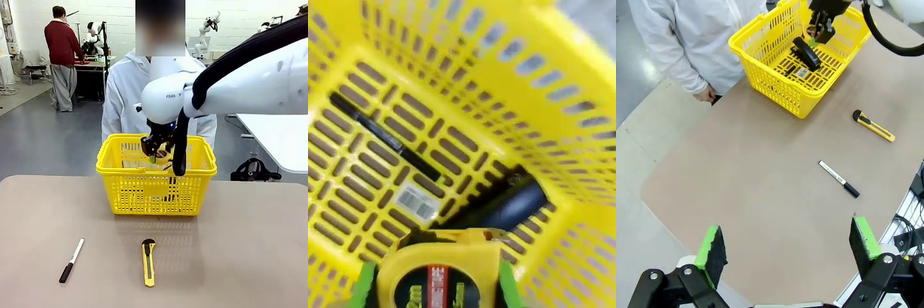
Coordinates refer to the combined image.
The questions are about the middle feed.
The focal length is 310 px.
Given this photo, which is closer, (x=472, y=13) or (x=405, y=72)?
(x=472, y=13)

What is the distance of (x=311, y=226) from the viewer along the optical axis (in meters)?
0.277

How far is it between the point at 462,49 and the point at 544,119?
69 millimetres

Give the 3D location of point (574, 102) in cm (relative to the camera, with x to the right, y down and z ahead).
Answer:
(6.1, -2.8, 16.2)

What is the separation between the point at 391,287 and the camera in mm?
117

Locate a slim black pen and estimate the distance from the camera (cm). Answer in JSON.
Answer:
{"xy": [384, 141], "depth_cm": 28.1}

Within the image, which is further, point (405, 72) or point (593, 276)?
point (405, 72)

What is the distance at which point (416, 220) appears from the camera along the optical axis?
29.4 cm

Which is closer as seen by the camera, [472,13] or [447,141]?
[472,13]

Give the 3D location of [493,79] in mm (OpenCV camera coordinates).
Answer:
(20, -47, 195)

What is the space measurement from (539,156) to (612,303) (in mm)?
137

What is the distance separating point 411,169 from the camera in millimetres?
292

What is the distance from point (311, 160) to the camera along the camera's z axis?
27.6cm

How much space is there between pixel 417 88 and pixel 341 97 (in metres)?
0.071

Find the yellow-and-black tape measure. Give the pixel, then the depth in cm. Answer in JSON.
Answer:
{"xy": [436, 286], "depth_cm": 11.7}

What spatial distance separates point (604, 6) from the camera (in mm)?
296

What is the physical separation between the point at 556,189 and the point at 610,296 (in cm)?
12.5

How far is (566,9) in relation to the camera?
1.033 ft

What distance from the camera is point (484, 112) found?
10.12 inches
